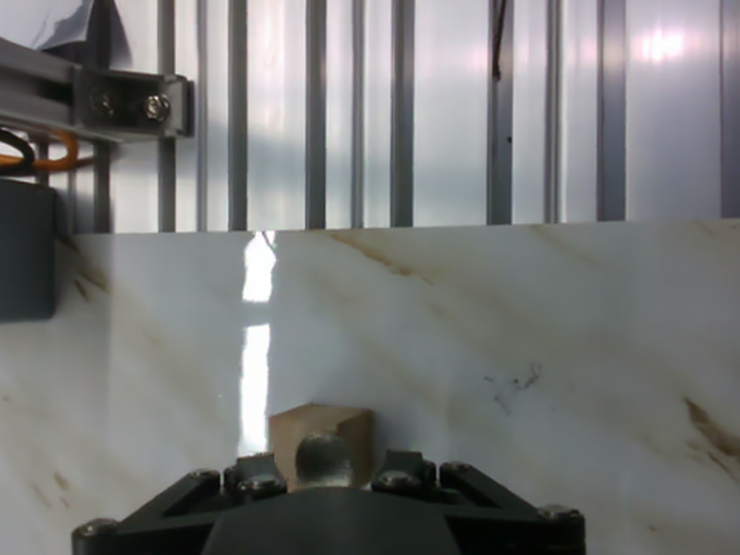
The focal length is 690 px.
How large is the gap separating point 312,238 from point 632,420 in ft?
0.470

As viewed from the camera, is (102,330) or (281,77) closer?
(281,77)

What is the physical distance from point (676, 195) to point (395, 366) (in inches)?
4.78

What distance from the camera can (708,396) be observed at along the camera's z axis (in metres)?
0.242

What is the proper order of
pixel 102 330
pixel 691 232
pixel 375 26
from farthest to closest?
pixel 102 330, pixel 375 26, pixel 691 232

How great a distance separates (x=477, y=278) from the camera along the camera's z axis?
10.70 inches

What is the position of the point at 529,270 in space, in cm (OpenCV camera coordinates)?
(6.0, -0.3, 26.5)

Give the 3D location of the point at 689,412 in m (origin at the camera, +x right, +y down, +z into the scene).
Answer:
(0.109, 0.046, 0.244)

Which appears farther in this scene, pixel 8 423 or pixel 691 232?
pixel 8 423

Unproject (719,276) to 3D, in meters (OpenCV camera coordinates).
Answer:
(0.117, 0.000, 0.241)

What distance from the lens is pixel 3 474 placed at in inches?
14.44

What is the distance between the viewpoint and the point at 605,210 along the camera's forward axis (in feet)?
0.848

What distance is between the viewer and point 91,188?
34.6 centimetres

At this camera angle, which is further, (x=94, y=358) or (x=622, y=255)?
(x=94, y=358)

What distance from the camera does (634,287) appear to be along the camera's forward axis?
0.251 meters

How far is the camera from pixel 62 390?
0.351m

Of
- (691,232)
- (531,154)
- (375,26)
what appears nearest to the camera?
(691,232)

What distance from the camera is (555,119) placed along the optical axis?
26.5 centimetres

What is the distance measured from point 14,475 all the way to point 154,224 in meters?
0.159

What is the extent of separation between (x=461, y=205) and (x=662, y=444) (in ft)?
0.367

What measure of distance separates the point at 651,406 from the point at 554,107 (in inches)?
4.48

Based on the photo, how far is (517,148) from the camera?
0.884 feet

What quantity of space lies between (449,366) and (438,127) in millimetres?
96
